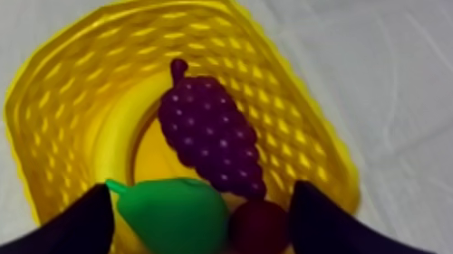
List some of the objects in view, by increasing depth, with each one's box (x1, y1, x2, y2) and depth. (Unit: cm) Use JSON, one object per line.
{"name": "yellow toy banana", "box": [93, 71, 172, 183], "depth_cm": 26.0}
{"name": "dark red toy fruit", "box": [158, 59, 266, 199], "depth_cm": 26.2}

